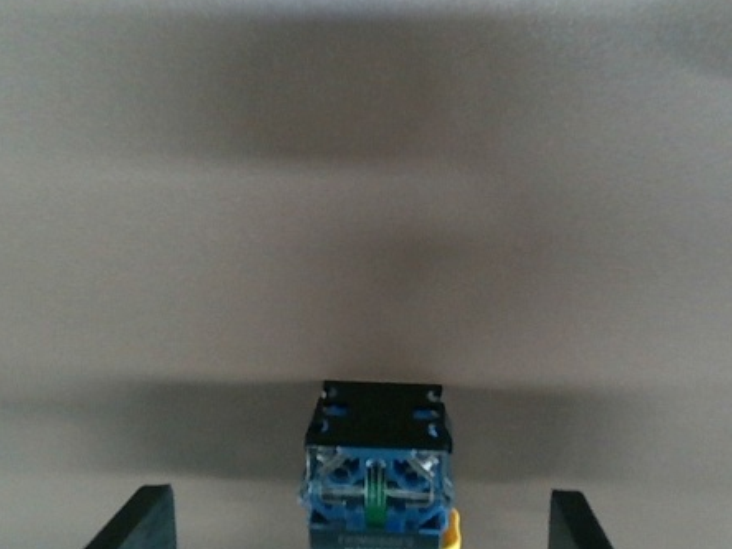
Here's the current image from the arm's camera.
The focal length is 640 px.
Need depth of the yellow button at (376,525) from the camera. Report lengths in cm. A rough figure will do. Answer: About 15 centimeters.
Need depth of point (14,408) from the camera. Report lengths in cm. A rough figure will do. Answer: About 18 centimeters.
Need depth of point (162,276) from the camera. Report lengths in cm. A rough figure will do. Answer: About 16 centimeters.
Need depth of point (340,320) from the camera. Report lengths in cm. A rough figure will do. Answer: About 16 centimeters.
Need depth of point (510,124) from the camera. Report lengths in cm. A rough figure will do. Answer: About 14 centimeters.
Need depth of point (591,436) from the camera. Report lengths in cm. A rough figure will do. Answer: About 17 centimeters.
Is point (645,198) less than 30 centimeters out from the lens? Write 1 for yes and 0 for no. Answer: 1
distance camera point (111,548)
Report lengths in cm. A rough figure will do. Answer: Roughly 13 centimeters.
